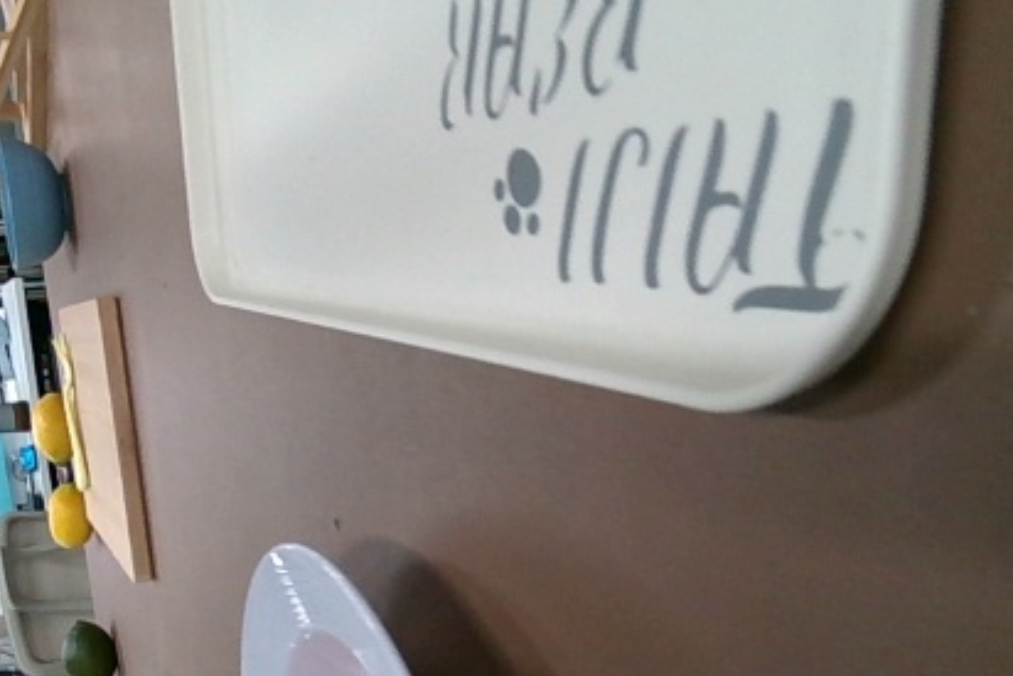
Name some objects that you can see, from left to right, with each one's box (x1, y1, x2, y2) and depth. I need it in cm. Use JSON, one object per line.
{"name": "yellow lemon", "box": [32, 393, 74, 465], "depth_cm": 112.9}
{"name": "yellow lemon", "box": [49, 484, 93, 548], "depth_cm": 115.2}
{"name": "wooden cutting board", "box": [59, 297, 155, 583], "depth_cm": 84.1}

